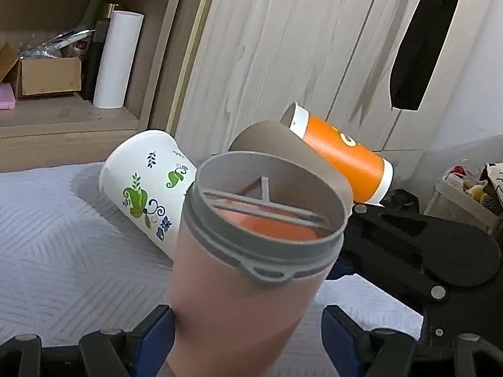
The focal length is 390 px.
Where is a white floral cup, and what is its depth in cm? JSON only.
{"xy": [146, 176], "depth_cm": 25.0}
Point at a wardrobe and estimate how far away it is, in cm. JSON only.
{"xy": [308, 16], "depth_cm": 64.3}
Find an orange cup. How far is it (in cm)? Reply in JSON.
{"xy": [369, 174], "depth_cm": 42.0}
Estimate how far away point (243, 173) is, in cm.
16.0
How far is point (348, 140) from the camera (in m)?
0.421
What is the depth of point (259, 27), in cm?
60.2
